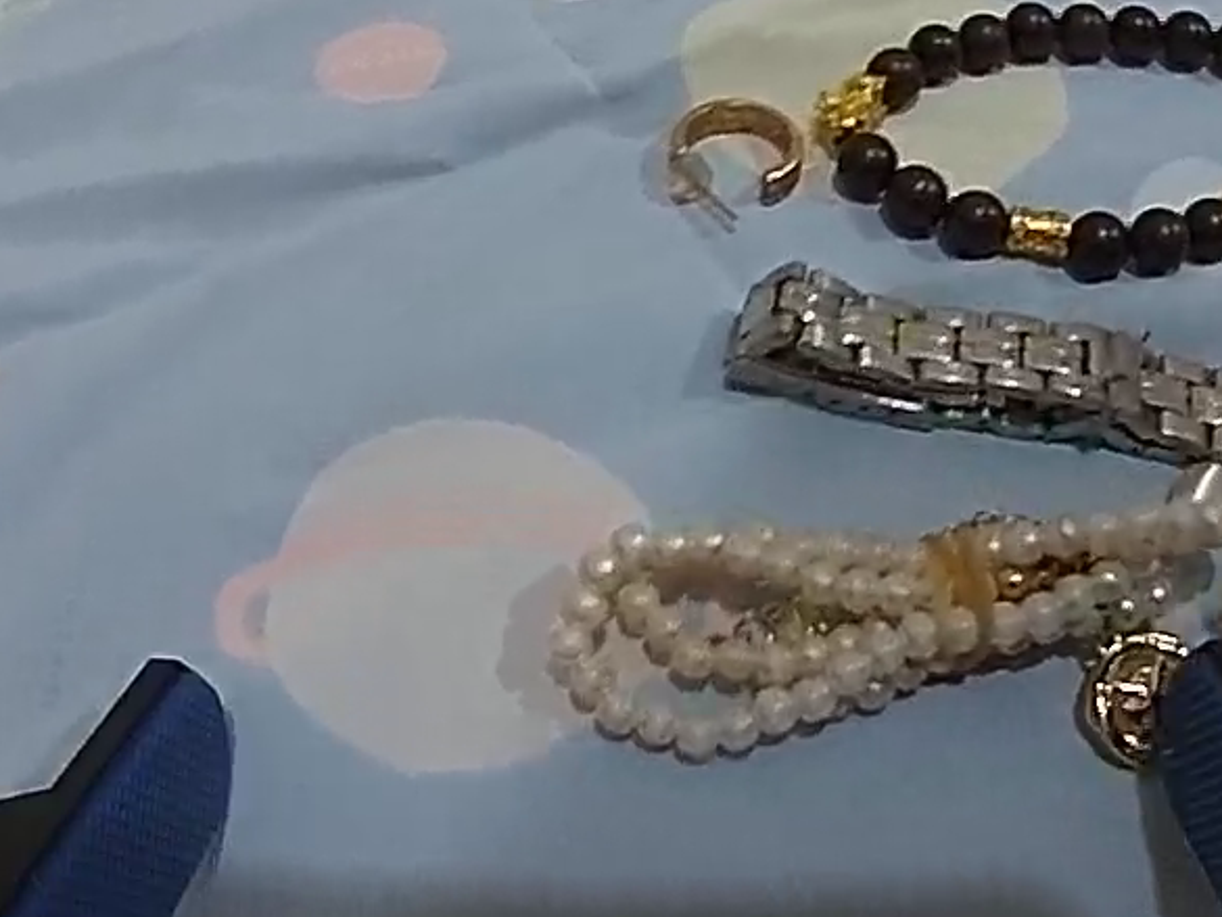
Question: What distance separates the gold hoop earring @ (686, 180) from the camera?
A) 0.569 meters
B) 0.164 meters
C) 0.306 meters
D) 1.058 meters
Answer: B

